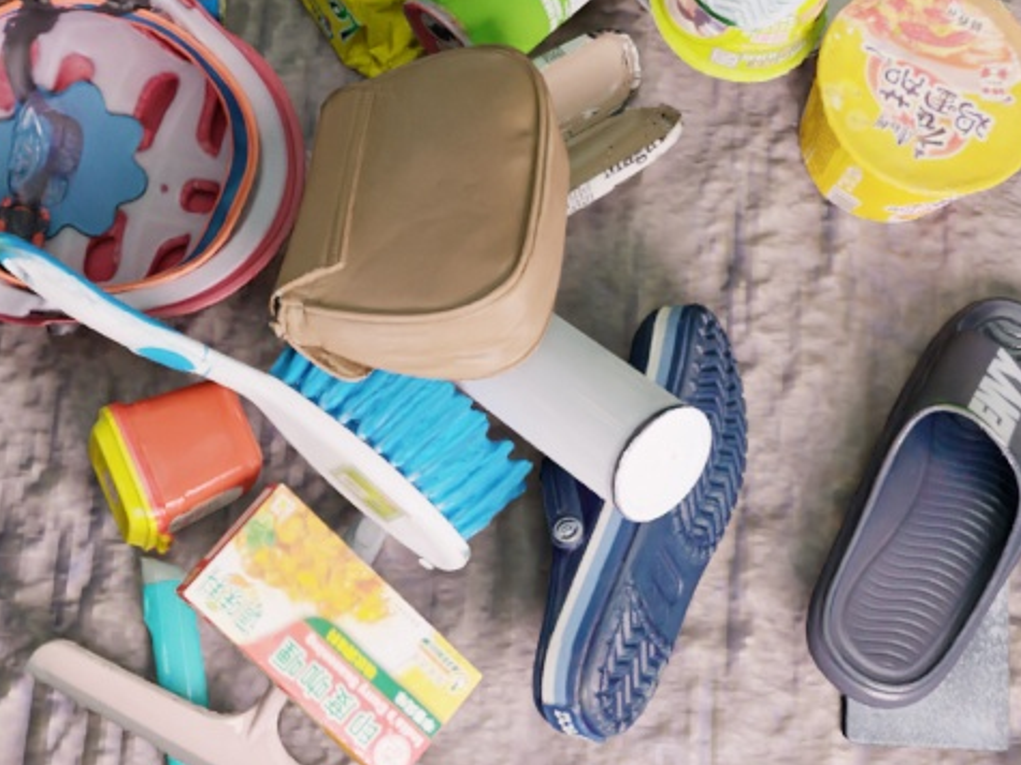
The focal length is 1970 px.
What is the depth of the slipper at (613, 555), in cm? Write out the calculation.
Edges: (715, 316), (539, 710)
Physical size across the view ≈ 24.3 cm
Apparent size = √((715 − 539)² + (710 − 316)²) = 432 px
Depth = focal length × physical size ÷ apparent size = 1970 × 24.3 ÷ 432 = 110.8 cm
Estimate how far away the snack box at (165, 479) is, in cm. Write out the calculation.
Edges: (101, 491), (253, 429)
Physical size across the view ≈ 9.1 cm
Apparent size = √((253 − 101)² + (491 − 429)²) = 164 px
Depth = focal length × physical size ÷ apparent size = 1970 × 9.1 ÷ 164 = 109.3 cm
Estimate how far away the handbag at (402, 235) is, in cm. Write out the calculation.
Edges: (459, 48), (459, 384)
Physical size across the view ≈ 18.1 cm
Apparent size = 384 − 48 = 336 px
Depth = focal length × physical size ÷ apparent size = 1970 × 18.1 ÷ 336 = 106.1 cm
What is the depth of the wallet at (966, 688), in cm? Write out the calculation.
Edges: (842, 703), (1010, 703)
Physical size across the view ≈ 9.7 cm
Apparent size = 1010 − 842 = 168 px
Depth = focal length × physical size ÷ apparent size = 1970 × 9.7 ÷ 168 = 113.7 cm
